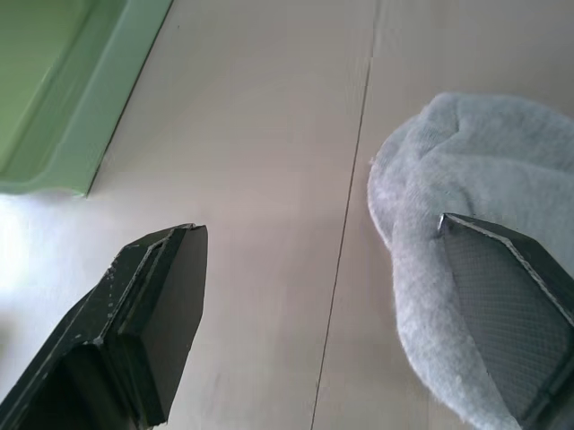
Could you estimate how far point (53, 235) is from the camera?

About 24.9 centimetres

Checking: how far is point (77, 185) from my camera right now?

About 22.8 centimetres

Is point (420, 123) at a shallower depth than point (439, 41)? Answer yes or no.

Yes

